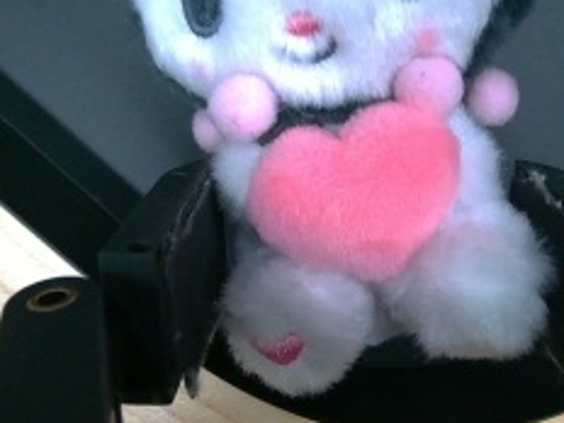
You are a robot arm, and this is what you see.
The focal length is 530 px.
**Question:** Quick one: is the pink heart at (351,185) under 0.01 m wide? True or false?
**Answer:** False.

